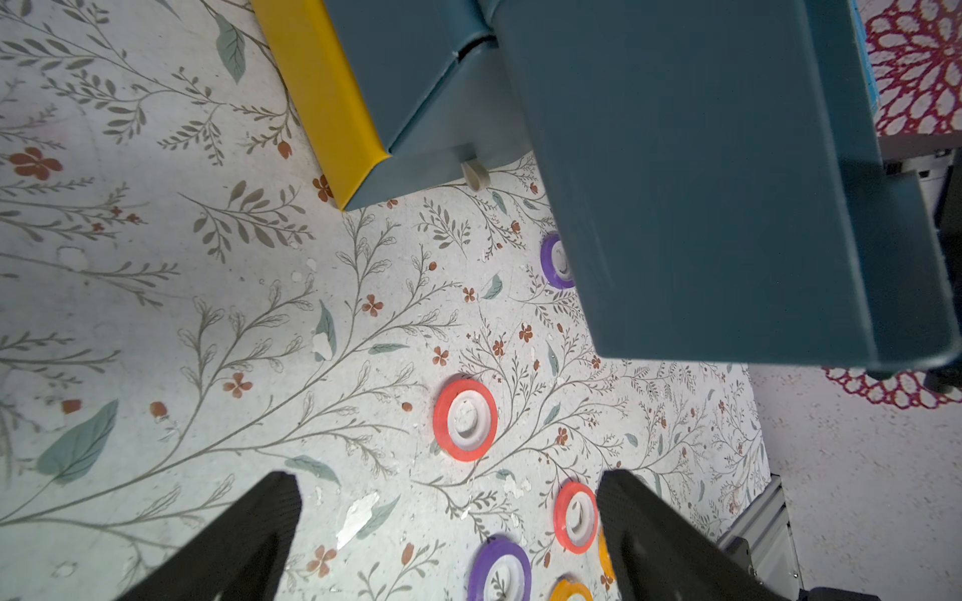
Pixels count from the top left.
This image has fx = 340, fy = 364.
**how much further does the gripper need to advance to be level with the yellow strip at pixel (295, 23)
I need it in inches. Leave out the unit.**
6.1

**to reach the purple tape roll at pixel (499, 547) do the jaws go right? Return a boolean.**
true

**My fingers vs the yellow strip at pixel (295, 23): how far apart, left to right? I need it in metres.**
0.083 left

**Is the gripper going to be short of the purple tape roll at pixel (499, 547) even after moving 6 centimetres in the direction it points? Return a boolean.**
true

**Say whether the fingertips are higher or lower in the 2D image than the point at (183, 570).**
higher

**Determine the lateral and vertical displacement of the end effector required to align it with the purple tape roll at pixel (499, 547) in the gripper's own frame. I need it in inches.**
1.2 right, 7.1 down

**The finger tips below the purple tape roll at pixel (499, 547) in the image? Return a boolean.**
false

